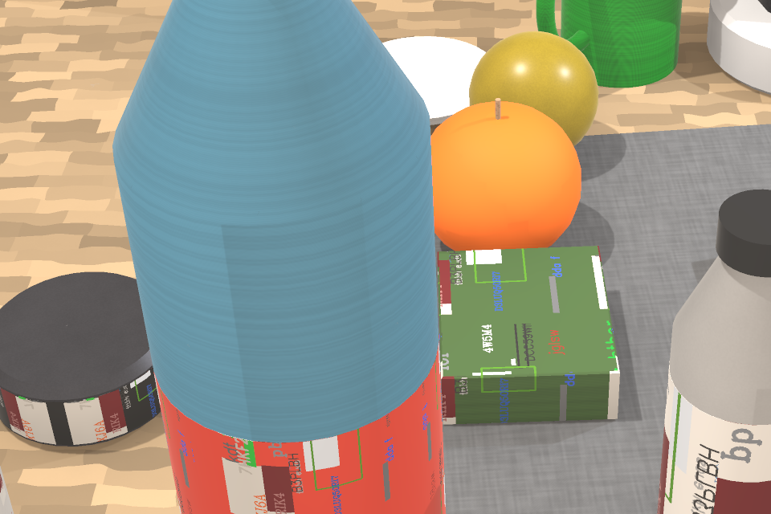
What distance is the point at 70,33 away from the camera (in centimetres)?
96.1

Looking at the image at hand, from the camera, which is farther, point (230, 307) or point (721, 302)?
point (721, 302)

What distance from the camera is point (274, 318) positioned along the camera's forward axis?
0.419 metres

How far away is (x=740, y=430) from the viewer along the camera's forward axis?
52.6 centimetres

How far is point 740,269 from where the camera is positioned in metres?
0.502

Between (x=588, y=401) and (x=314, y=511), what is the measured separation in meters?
0.224

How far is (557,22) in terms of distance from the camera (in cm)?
94.1

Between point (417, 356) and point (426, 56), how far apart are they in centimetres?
46.7

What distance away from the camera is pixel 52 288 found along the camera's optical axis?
70.7 centimetres

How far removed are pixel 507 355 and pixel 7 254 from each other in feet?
0.901

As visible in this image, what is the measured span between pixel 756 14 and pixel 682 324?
0.385m

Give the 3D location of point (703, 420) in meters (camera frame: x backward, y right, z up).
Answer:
(-0.531, 0.108, -0.055)

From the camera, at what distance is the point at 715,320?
515 mm

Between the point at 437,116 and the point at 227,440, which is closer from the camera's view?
the point at 227,440

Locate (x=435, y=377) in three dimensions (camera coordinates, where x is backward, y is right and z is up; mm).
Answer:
(-476, 15, -36)

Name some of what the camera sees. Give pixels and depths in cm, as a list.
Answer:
- ball (540, 79): 77.8 cm
- box (526, 336): 67.2 cm

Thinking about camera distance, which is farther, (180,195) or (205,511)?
(205,511)

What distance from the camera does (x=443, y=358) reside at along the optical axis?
66.4 centimetres
